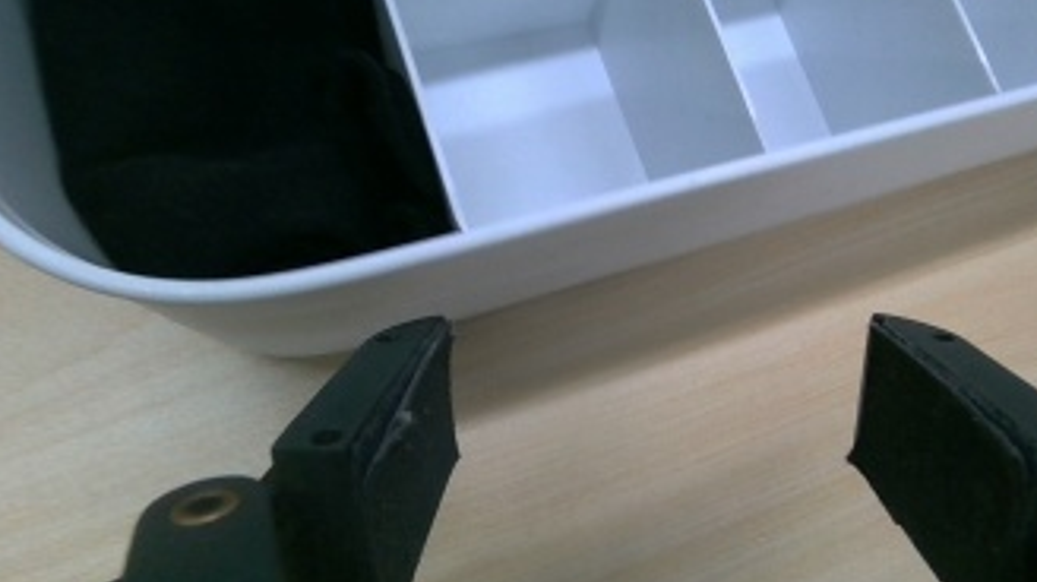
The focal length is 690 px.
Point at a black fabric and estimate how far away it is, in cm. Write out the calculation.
Position in the image: (203, 26)
Edges: (54, 126), (379, 60)
Apparent size = sqrt((379 - 54)^2 + (126 - 60)^2) = 332 px
True size: about 5.4 cm
Distance from the camera = focal length * true size / apparent size = 690 * 5.4 / 332 = 11.2 cm
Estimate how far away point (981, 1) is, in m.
0.21
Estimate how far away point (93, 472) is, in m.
0.14
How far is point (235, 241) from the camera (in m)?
0.11
